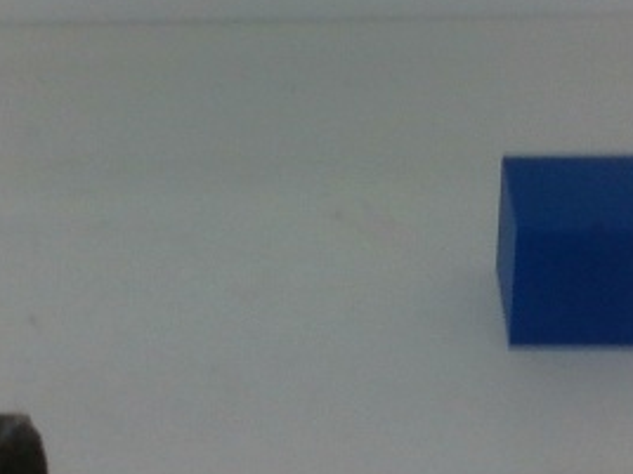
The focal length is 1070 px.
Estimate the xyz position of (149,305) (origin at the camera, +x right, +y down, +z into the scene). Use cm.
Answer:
(-6.3, 2.6, 40.5)

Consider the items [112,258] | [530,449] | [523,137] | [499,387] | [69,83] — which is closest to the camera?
[530,449]

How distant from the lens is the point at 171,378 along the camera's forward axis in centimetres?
37.2

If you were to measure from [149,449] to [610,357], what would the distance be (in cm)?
16.1

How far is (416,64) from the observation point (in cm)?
57.2

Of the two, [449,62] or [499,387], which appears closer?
[499,387]

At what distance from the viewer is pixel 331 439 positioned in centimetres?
34.6

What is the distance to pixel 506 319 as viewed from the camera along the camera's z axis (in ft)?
1.254

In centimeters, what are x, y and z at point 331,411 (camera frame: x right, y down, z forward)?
(0.5, 5.8, 35.7)

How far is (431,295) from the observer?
40.6 centimetres

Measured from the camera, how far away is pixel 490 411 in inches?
13.96

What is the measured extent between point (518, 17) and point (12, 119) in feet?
0.952

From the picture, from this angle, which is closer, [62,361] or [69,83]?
[62,361]

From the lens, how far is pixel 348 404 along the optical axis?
0.360 meters

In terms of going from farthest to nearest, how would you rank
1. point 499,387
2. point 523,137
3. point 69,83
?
point 69,83, point 523,137, point 499,387

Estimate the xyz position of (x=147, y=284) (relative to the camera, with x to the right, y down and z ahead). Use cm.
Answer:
(-6.6, 1.8, 41.6)

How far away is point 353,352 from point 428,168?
130 mm

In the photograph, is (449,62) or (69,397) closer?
(69,397)

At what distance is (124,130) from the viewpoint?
1.702 feet

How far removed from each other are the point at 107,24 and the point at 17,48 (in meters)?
0.055

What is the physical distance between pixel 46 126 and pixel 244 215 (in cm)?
13.3

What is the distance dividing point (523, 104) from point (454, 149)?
0.194 feet

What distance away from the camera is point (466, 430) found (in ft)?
1.142
